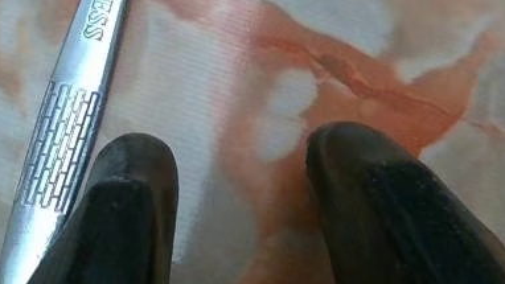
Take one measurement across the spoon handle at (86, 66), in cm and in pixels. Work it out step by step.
Real size ≈ 1.2 cm
Endpoints: (58, 58), (110, 74)
Size in pixels = √((110 − 58)² + (74 − 58)²) = 54 px
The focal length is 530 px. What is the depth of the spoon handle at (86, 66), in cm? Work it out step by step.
Distance from the camera = focal length × real size / size in pixels = 530 × 1.2 / 54 = 11.8 cm
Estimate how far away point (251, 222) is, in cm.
11.2
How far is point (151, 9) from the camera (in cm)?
13.1
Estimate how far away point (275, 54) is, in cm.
13.0
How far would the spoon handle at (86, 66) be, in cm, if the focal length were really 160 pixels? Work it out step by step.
Distance from the camera = focal length × real size / size in pixels = 160 × 1.2 / 54 = 3.6 cm
